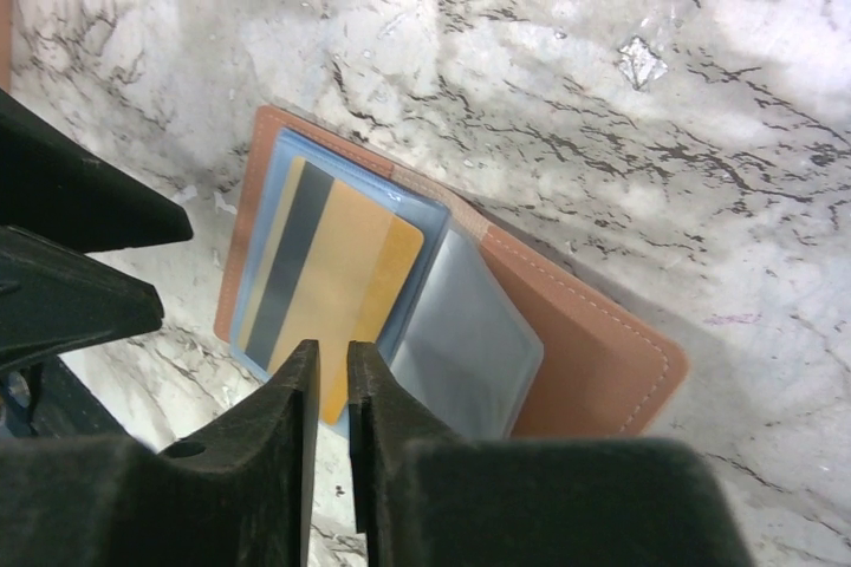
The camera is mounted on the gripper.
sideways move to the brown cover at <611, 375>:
Right: 75 mm.
